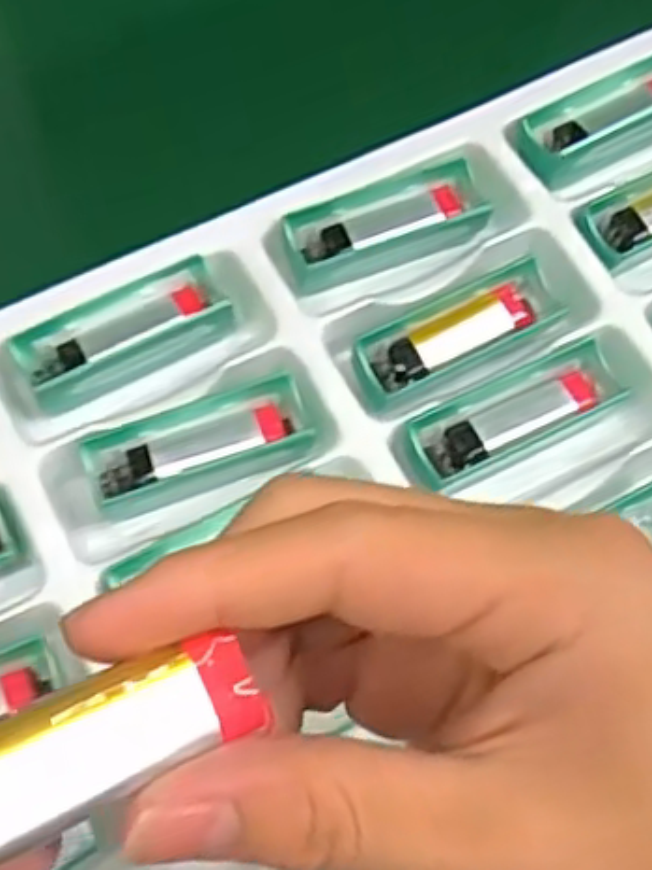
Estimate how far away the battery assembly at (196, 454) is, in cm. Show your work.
Edge pixels: (97, 480), (288, 415)
Physical size ≈ 7.2 cm
Size in the image = √((288 - 97)² + (480 - 415)²) = 202 px
Focal length ≈ 1040 px
Depth = focal length × physical size / size in the image = 1040 × 7.2 / 202 = 37.1 cm
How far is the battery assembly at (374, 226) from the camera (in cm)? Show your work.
Edge pixels: (301, 255), (462, 193)
Physical size ≈ 6.8 cm
Size in the image = √((462 - 301)² + (255 - 193)²) = 173 px
Depth = focal length × physical size / size in the image = 1040 × 6.8 / 173 = 40.9 cm
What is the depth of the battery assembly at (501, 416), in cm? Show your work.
Edge pixels: (428, 461), (594, 381)
Physical size ≈ 6.7 cm
Size in the image = √((594 - 428)² + (461 - 381)²) = 184 px
Depth = focal length × physical size / size in the image = 1040 × 6.7 / 184 = 37.9 cm
